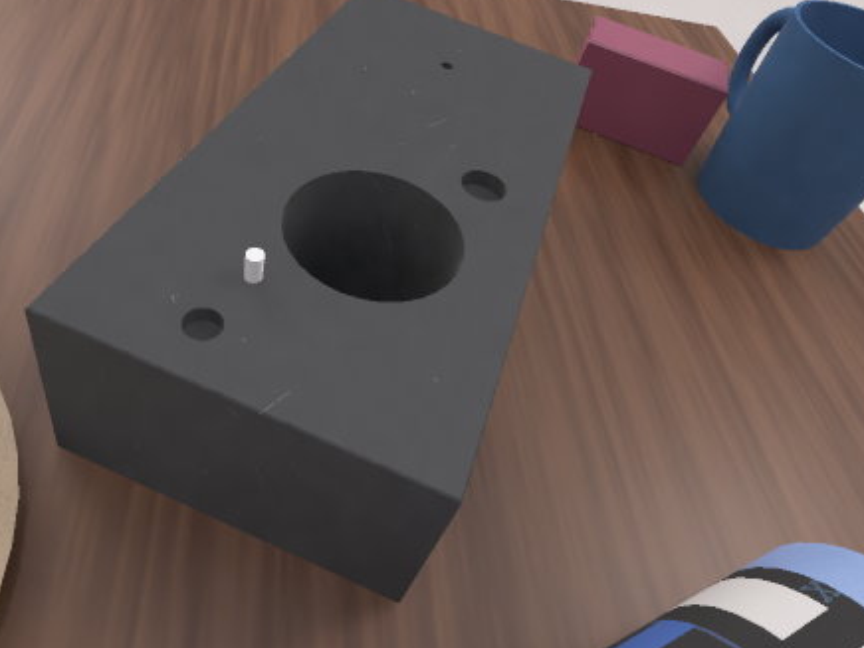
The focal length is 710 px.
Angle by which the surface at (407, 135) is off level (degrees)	0
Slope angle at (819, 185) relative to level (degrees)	87
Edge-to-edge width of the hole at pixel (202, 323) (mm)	10
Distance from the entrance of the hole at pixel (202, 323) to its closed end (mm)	5
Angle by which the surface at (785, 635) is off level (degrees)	35
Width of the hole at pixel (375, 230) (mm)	54
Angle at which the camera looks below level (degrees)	48
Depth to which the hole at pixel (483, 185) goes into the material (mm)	6
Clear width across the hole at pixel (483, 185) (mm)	15
